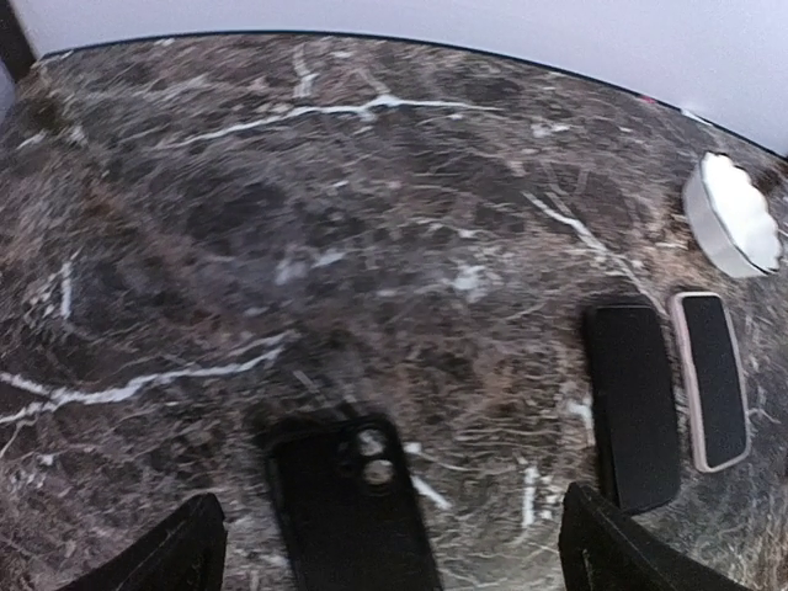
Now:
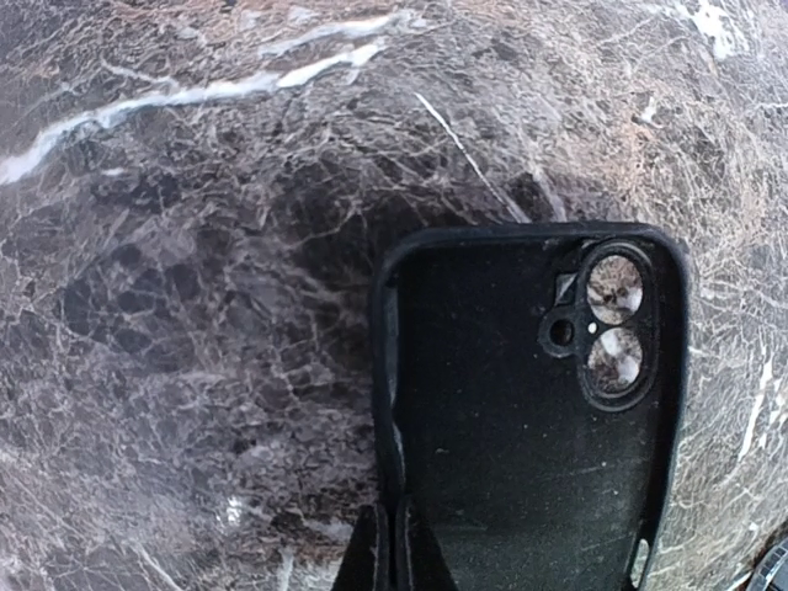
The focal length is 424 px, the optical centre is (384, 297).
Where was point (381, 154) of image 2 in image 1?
[281, 398]
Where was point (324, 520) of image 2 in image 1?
[270, 554]
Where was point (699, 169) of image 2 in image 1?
[450, 374]
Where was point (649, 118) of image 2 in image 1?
[414, 358]
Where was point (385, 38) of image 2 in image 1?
[282, 345]
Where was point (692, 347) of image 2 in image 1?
[455, 466]
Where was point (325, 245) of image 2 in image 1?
[263, 436]
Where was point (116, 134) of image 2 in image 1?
[171, 386]
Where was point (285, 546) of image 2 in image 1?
[252, 569]
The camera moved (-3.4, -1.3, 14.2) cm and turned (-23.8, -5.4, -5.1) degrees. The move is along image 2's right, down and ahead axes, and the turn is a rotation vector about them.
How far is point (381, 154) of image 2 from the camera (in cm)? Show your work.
Match in image 1: (281, 398)
Lens distortion: small
Without the rotation = (281, 398) rotated by (23.8, 5.4, 5.1) degrees = (323, 211)
Parallax in x = 323 - 381 = -58 px
Pixels from centre = 323 - 384 = -61 px
Depth = (focal length * move right - pixels from centre * move ahead) / parallax = (424 * (-3.4) - (-61) * 14.2) / (-58) = (-1441.6 - (-866.2)) / (-58) = -575.4 / (-58) = 9.9 cm
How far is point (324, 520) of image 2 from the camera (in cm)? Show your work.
Match in image 1: (270, 554)
Lens distortion: too large to triangulate
Depth by eye: about 9.5 cm
